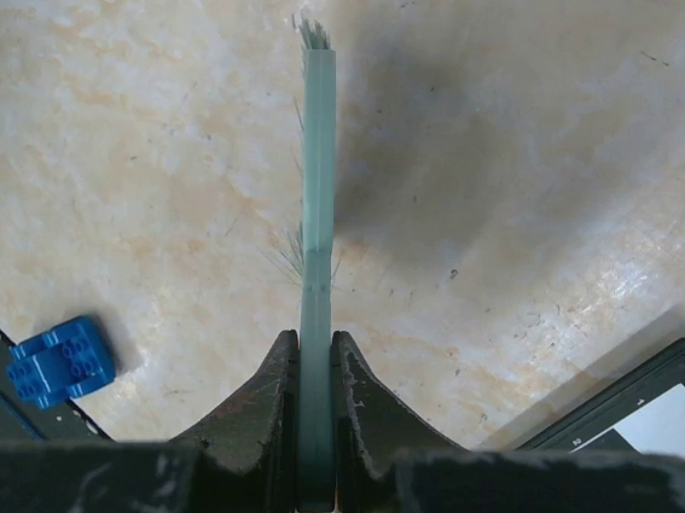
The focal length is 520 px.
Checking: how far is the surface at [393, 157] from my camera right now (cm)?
Estimated at 27.3 cm.
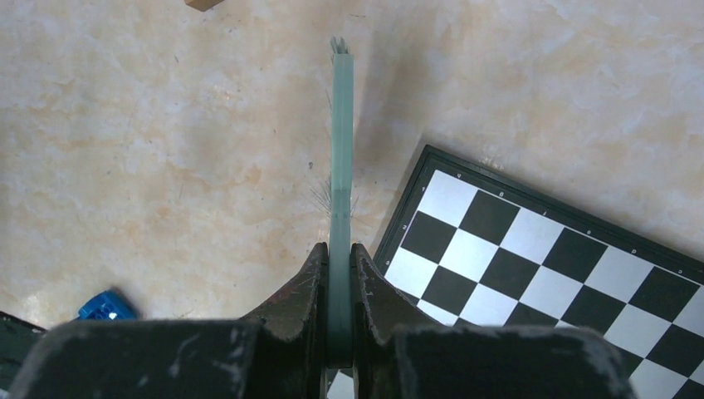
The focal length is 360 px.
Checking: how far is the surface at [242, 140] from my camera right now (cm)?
Estimated at 33.1 cm.
